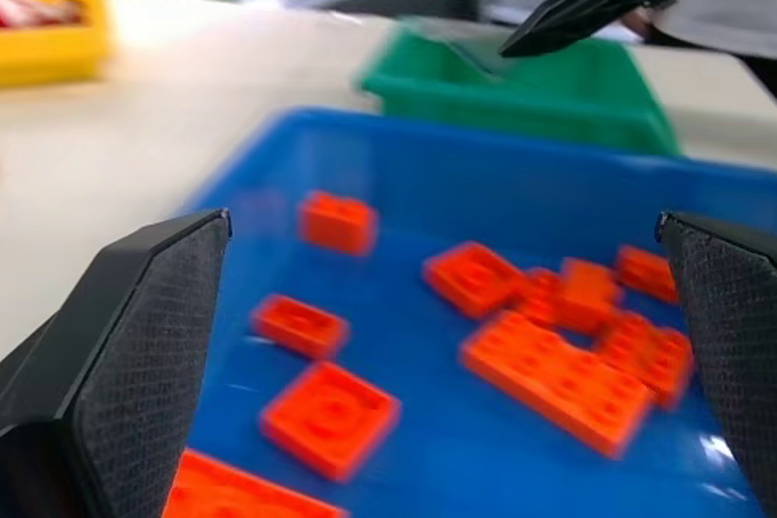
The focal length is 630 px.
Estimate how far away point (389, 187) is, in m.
0.301
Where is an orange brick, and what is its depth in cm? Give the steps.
Location: (331, 418)
Edges: (287, 389), (375, 448)
Apparent span = √((375 − 287)² + (448 − 389)²) = 106 px
Physical span ≈ 3.5 cm
Distance = focal length × physical span / apparent span = 630 × 3.5 / 106 = 20.8 cm
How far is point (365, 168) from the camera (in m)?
0.299
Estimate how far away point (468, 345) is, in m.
0.233
